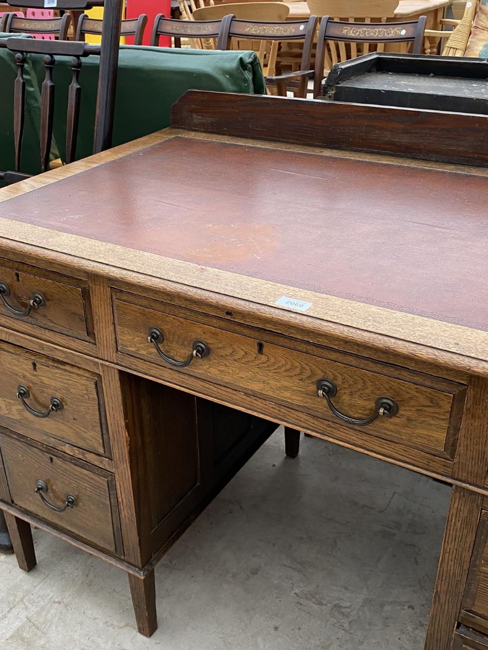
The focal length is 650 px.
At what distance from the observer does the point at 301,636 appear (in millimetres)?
1320

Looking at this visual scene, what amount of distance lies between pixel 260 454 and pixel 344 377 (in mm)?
1108

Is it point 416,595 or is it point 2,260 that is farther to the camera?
point 416,595

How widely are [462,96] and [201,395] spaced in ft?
2.67

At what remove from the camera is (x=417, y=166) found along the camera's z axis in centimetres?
119

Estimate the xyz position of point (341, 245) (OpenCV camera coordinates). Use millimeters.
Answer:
(134, -109, 908)

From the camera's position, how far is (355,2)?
3441 millimetres

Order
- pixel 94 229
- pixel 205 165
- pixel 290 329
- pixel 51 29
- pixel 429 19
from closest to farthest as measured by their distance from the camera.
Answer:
pixel 290 329 → pixel 94 229 → pixel 205 165 → pixel 51 29 → pixel 429 19

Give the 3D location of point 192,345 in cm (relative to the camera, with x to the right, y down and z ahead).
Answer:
(-7, 3, 90)

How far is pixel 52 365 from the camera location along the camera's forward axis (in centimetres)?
111

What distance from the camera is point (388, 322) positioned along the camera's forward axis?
72 centimetres

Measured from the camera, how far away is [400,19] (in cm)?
378

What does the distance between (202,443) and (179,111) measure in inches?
28.5

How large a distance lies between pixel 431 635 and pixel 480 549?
0.65ft

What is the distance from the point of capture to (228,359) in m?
0.88

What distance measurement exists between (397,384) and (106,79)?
40.5 inches

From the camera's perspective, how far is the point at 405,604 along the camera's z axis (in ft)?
4.55

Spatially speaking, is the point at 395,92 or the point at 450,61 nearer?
the point at 395,92

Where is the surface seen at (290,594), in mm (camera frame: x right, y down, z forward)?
(102, 589, 1413)

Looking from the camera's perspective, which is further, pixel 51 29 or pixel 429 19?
pixel 429 19

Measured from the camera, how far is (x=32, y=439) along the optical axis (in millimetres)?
1236

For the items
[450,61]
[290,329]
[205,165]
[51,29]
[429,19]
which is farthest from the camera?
[429,19]

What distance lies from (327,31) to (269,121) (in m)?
1.62
